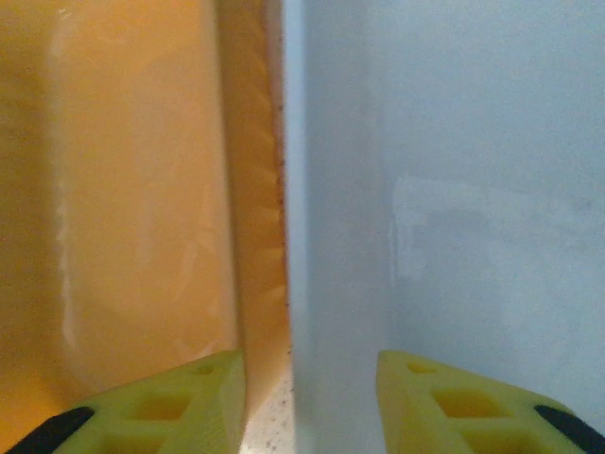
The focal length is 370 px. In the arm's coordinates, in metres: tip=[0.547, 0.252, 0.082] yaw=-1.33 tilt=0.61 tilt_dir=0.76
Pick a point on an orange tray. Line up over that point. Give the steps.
Orange tray: pixel (122, 190)
Spot straight below the gripper: (360, 323)
Offset right in the image ≈ -0.124 m
Offset up in the image ≈ 0.062 m
Image right, in the arm's axes = (cos(yaw), sin(yaw)) = (cos(-1.33), sin(-1.33)) = (0.238, -0.971)
Image up, in the arm's axes = (-sin(yaw), cos(yaw)) = (0.971, 0.238)
Move = offset right × image right + offset up × image up = -0.124 × (0.238, -0.971) + 0.062 × (0.971, 0.238) = (0.031, 0.135) m
Target = tip + move = (0.547, 0.252) + (0.031, 0.135) = (0.578, 0.387) m
Length of the move = √(0.031² + 0.135²) = 0.139 m
Lined up before moving (within 0.02 m)? 0.139 ≥ 0.02, so no
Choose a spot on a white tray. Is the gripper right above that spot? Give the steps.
White tray: pixel (473, 190)
Spot straight below the gripper: (360, 323)
Offset right in the image ≈ 0.045 m
Offset up in the image ≈ 0.052 m
Image right, in the arm's axes = (cos(yaw), sin(yaw)) = (cos(-1.33), sin(-1.33)) = (0.238, -0.971)
Image up, in the arm's axes = (-sin(yaw), cos(yaw)) = (0.971, 0.238)
Move = offset right × image right + offset up × image up = 0.045 × (0.238, -0.971) + 0.052 × (0.971, 0.238) = (0.061, -0.031) m
Target = tip + move = (0.547, 0.252) + (0.061, -0.031) = (0.608, 0.221) m
Length of the move = √(0.061² + (-0.031)²) = 0.068 m
Lined up (within 0.02 m)? 0.068 ≥ 0.02, so no
